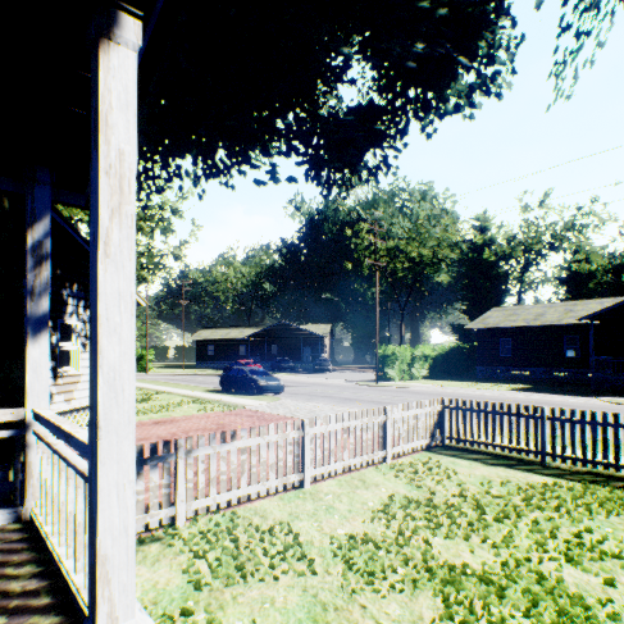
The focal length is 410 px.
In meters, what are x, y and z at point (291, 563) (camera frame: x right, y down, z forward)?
(-0.25, 3.07, 4.78)

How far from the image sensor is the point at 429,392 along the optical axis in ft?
79.6

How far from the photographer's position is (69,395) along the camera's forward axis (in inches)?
468

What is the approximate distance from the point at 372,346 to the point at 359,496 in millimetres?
69507

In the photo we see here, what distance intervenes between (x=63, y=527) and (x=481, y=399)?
69.2 ft

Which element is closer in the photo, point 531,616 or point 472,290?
point 531,616

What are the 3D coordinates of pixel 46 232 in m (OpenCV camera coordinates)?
(-2.69, -0.78, 4.23)

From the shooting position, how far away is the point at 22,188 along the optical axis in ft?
15.0

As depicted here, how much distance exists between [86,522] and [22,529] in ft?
5.97

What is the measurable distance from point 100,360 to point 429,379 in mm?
35014

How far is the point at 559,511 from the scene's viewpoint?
631 cm

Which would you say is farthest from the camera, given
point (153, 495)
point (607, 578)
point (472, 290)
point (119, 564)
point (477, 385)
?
point (472, 290)

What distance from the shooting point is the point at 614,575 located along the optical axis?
4.50m

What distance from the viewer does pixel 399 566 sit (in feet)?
15.1

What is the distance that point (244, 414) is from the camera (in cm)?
1659

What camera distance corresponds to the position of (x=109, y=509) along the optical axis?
211 centimetres

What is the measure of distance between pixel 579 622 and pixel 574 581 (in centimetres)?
91

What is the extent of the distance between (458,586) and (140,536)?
13.7 feet

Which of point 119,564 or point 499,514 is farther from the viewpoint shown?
point 499,514

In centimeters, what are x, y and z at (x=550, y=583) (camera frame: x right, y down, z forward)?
(260, 298, 426)

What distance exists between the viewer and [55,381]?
11.3m

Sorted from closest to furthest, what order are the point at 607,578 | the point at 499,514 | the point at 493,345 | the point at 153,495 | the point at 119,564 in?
the point at 119,564 → the point at 607,578 → the point at 153,495 → the point at 499,514 → the point at 493,345

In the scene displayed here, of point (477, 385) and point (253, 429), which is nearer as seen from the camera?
point (253, 429)
